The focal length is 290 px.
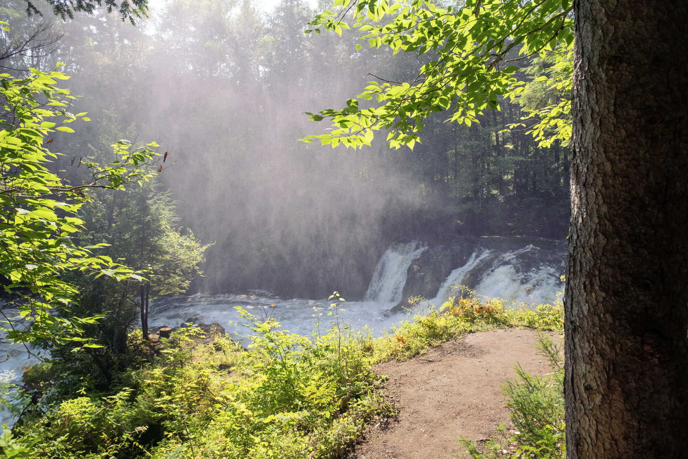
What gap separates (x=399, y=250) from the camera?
19.4 m

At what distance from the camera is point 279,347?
370cm

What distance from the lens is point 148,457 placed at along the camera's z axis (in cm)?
416

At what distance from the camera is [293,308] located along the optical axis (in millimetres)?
17578

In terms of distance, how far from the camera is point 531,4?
2.10m

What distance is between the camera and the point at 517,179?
21.5 metres

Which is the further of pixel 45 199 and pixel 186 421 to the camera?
pixel 186 421

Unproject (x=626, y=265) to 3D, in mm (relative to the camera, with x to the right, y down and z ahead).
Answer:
(1046, 134, 1088)

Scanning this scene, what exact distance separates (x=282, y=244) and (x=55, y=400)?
18.4 metres

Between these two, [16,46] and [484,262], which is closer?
[16,46]

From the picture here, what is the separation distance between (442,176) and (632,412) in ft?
80.0

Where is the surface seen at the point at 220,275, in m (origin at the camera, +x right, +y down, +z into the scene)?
(-9.68, 3.62, 23.08)

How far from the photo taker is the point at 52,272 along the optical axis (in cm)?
240

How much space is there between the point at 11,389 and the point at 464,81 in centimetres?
1579

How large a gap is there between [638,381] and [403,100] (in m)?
1.82

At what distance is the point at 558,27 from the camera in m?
1.99

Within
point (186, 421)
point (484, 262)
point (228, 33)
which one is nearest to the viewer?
point (186, 421)

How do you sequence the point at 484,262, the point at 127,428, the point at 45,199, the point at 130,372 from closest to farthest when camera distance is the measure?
the point at 45,199
the point at 127,428
the point at 130,372
the point at 484,262

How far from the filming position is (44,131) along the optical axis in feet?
8.32

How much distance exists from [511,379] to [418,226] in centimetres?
1742

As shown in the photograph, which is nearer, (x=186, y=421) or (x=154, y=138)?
(x=186, y=421)

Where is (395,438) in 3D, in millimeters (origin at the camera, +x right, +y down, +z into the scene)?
(534, 2182, 3072)

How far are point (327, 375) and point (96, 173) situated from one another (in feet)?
11.2
